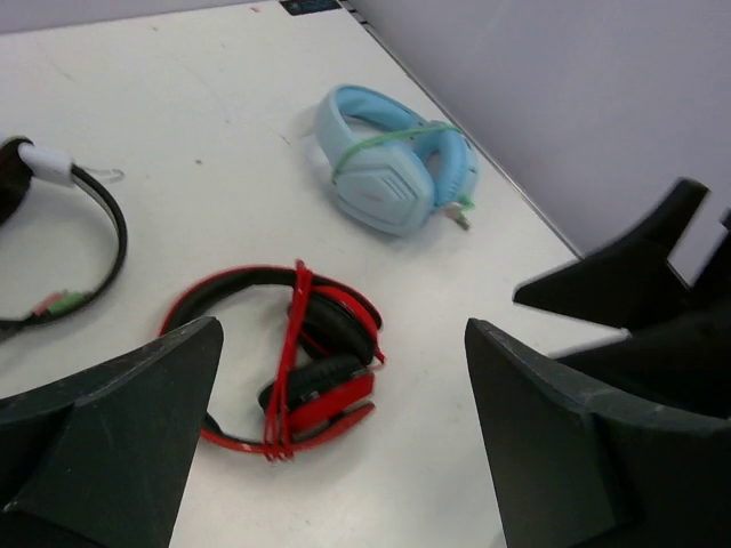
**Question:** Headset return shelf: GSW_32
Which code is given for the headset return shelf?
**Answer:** GSW_32

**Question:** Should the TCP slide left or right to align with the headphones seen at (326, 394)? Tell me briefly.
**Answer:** For the headphones seen at (326, 394), it's left.

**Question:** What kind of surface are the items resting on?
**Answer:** A white tabletop

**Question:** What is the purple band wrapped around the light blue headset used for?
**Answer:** The band around the light blue headset is green, not purple, and it seems to hold the headset folded together.

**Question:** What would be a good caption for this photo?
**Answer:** Dark gripper fingers hover over a table with several headphones laid out on it.

